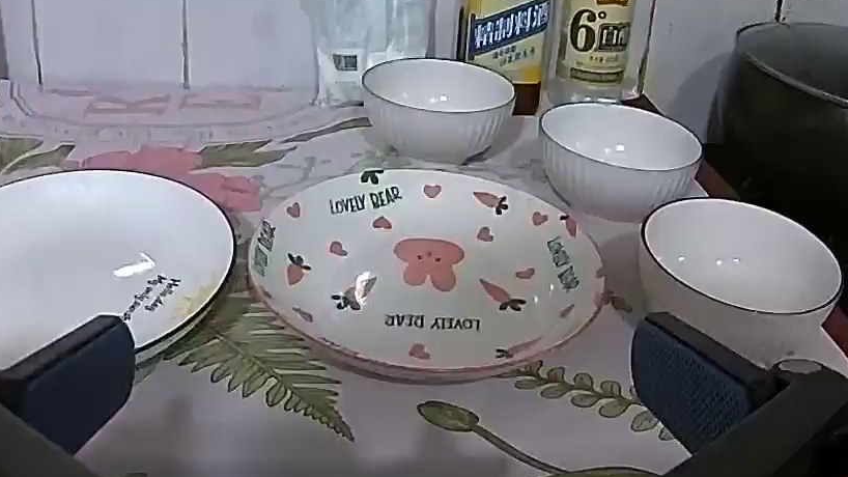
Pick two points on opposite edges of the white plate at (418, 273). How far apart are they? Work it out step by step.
Physical size ≈ 19.5 cm
Opposite edges: (250, 274), (602, 274)
Size in the image = 602 - 250 = 352 px
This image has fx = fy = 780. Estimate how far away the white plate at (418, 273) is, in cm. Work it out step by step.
Depth = focal length · physical size / size in the image = 780 · 19.5 / 352 = 43.2 cm
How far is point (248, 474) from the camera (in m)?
0.319
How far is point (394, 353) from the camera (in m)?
0.386
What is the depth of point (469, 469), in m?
0.327
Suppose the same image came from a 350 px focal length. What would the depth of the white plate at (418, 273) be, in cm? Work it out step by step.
Depth = focal length · physical size / size in the image = 350 · 19.5 / 352 = 19.4 cm
